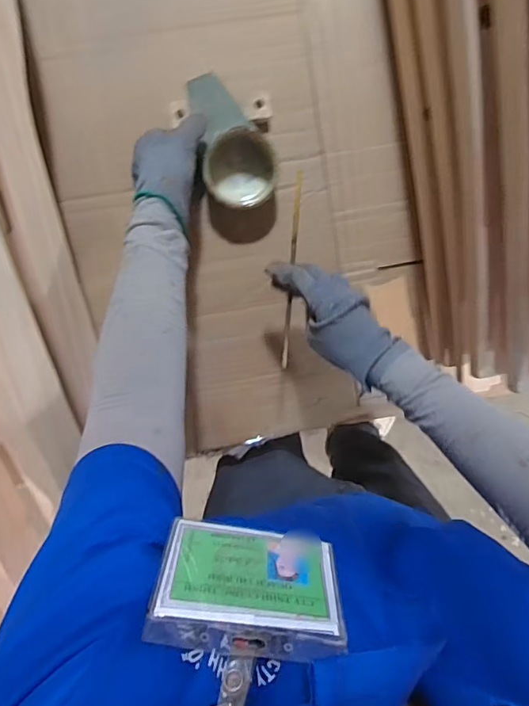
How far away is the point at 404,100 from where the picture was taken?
53.0 cm

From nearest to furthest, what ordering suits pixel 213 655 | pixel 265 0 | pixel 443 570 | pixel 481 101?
1. pixel 213 655
2. pixel 443 570
3. pixel 481 101
4. pixel 265 0

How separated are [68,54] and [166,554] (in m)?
0.553

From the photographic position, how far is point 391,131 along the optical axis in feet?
1.869

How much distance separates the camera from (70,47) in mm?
543

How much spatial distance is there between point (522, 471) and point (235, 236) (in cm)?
39.0

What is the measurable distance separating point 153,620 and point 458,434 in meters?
0.286

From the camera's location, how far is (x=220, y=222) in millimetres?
574

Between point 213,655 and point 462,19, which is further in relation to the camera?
point 462,19

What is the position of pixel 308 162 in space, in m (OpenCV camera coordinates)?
(0.052, -0.227, 0.572)

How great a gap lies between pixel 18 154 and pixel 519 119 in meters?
0.418

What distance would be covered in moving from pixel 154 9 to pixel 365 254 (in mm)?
378

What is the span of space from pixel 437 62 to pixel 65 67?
401 mm

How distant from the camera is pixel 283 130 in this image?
22.28 inches

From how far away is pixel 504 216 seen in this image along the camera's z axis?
15.12 inches

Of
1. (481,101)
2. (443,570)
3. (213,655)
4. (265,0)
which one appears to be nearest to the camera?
(213,655)

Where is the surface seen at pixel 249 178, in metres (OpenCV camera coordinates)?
(-0.017, -0.203, 0.560)

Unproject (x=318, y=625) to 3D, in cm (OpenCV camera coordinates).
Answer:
(2.8, 13.9, 24.4)

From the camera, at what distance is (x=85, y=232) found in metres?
0.575

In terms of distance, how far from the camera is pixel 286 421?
0.628 meters

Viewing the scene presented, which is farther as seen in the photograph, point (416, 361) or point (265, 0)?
point (265, 0)

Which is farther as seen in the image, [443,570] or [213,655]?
[443,570]

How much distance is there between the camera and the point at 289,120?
22.14 inches
